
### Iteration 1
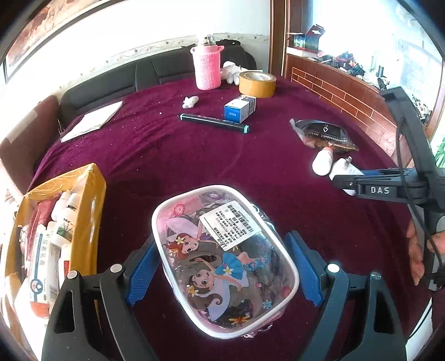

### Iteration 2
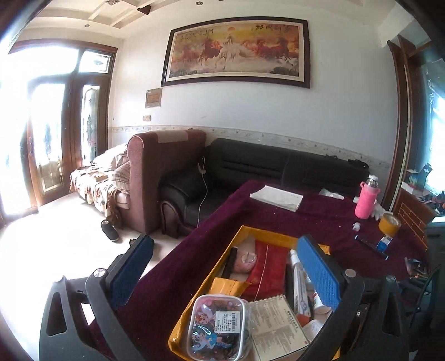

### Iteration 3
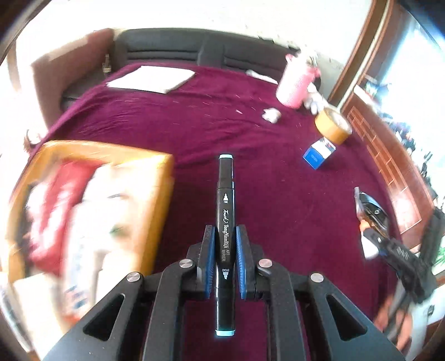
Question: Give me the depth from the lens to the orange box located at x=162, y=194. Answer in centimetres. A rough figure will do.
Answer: Approximately 18 centimeters

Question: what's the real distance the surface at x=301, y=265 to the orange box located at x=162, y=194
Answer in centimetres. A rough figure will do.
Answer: Approximately 19 centimeters

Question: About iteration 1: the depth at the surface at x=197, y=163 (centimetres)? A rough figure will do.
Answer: Approximately 24 centimeters

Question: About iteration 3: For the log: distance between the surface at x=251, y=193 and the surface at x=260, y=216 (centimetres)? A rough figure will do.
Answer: Approximately 4 centimeters

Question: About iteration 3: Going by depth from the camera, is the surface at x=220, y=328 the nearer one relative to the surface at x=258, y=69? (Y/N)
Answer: Y

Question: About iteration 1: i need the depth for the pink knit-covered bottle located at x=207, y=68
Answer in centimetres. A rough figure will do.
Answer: Approximately 40 centimeters

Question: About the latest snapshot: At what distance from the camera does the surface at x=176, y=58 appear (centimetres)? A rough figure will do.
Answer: Approximately 100 centimeters

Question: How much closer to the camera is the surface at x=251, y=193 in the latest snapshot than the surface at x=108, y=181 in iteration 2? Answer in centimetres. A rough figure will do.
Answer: 122 centimeters

